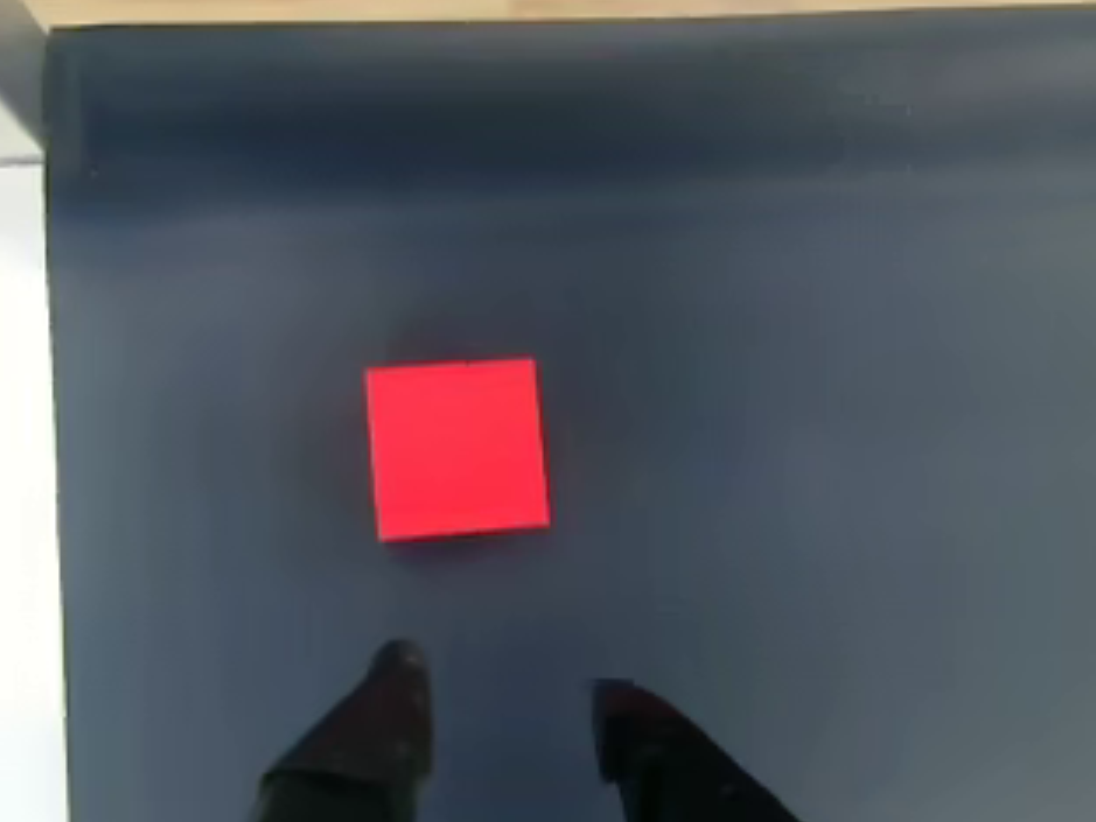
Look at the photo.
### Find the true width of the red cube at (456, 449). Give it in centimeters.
3.0 cm

